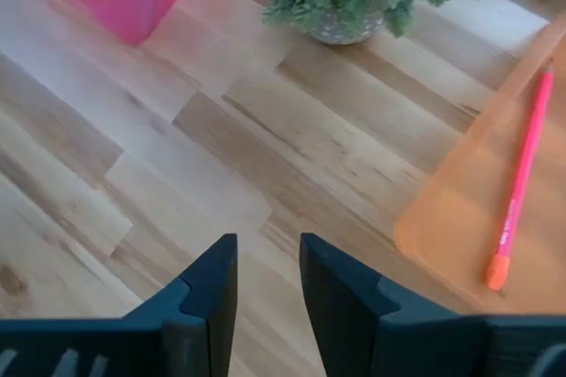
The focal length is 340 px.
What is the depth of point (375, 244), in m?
0.27
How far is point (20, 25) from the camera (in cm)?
33.5
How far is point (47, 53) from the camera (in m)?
0.33
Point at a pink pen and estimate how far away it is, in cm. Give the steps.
Position in the image: (498, 268)
Endpoints: (493, 289), (546, 67)
Size in the image = √((546 - 493)² + (289 - 67)²) = 228 px
Actual size ≈ 18.0 cm
Depth = focal length × actual size / size in the image = 340 × 18.0 / 228 = 26.8 cm
